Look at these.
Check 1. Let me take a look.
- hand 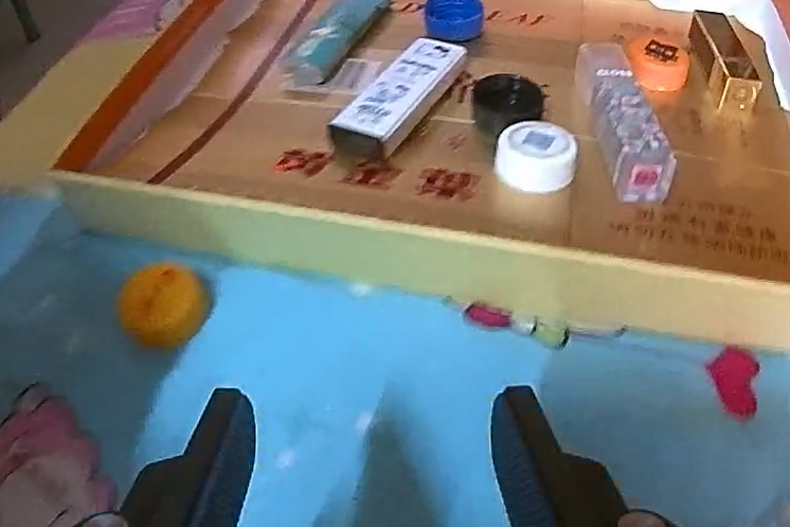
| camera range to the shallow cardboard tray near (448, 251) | 19.1 cm |
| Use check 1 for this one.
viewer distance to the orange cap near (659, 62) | 26.6 cm |
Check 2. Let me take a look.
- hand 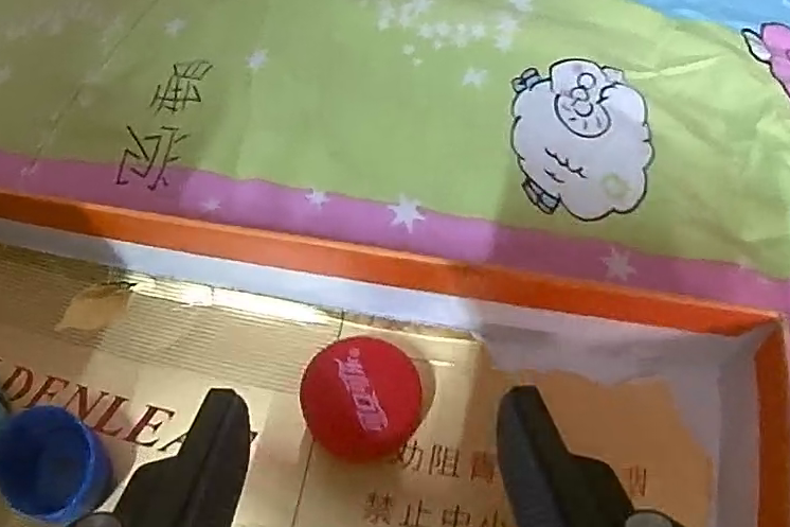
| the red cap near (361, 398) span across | 3.0 cm |
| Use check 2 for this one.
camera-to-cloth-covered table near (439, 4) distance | 25.2 cm |
